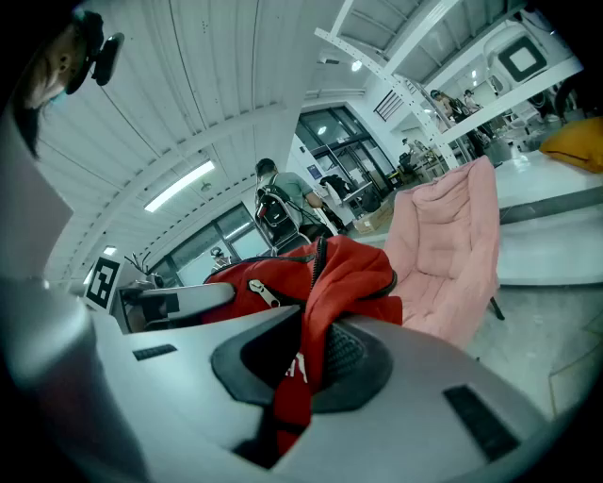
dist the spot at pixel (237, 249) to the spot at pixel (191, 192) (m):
1.67
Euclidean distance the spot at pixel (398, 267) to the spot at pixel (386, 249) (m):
0.13
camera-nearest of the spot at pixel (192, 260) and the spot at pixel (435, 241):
spot at pixel (435, 241)
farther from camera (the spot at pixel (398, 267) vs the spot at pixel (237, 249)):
spot at pixel (237, 249)
